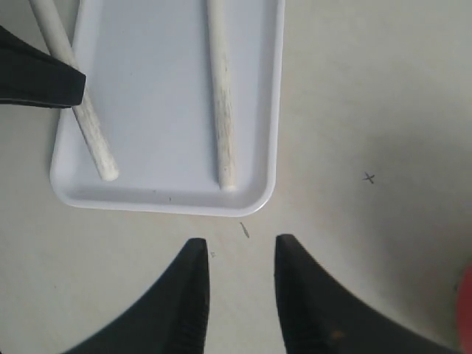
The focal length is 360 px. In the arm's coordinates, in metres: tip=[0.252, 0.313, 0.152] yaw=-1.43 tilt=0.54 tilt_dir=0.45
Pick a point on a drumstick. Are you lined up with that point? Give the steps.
Drumstick: at (218, 77)
Where the gripper would land: (271, 239)
Error right in the picture ≈ -0.047 m
Error up in the picture ≈ 0.141 m
Picture right, in the arm's axes = (cos(yaw), sin(yaw)) = (cos(-1.43), sin(-1.43)) = (0.140, -0.990)
Picture up, in the arm's axes = (-sin(yaw), cos(yaw)) = (0.990, 0.140)
Move = error right * picture right + error up * picture up = -0.047 * (0.140, -0.990) + 0.141 * (0.990, 0.140) = (0.133, 0.066) m
Target = tip + move = (0.252, 0.313) + (0.133, 0.066) = (0.385, 0.379) m
Distance to move = sqrt(0.133^2 + 0.066^2) = 0.148 m
Lined up (within 0.02 m)? 0.148 >= 0.02, so no
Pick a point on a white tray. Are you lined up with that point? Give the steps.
White tray: at (141, 49)
Where the gripper would land: (271, 239)
Error right in the picture ≈ -0.123 m
Error up in the picture ≈ 0.174 m
Picture right, in the arm's axes = (cos(yaw), sin(yaw)) = (cos(-1.43), sin(-1.43)) = (0.140, -0.990)
Picture up, in the arm's axes = (-sin(yaw), cos(yaw)) = (0.990, 0.140)
Move = error right * picture right + error up * picture up = -0.123 * (0.140, -0.990) + 0.174 * (0.990, 0.140) = (0.155, 0.146) m
Target = tip + move = (0.252, 0.313) + (0.155, 0.146) = (0.407, 0.459) m
Distance to move = sqrt(0.155^2 + 0.146^2) = 0.213 m
Lined up (within 0.02 m)? 0.213 >= 0.02, so no
